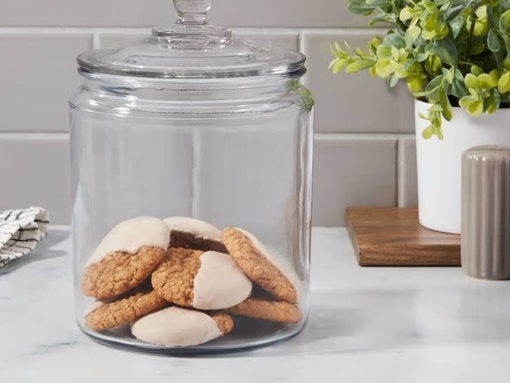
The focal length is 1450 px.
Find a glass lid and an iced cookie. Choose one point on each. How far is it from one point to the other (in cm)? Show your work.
Glass lid: at (191, 47), depth ~ 91.5 cm
Iced cookie: at (181, 327), depth ~ 87.1 cm
Gap in the image plane ~ 17.1 cm
Depth gap = 91.5 - 87.1 = 4.4 cm
Straight-line distance = sqrt(gap in the image plane**2 + depth gap**2) = sqrt(17.1**2 + 4.4**2) = 17.7 cm
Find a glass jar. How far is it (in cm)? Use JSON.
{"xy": [191, 189], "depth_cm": 96.0}
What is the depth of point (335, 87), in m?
1.21
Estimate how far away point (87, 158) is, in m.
0.96
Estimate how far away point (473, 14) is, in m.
1.10
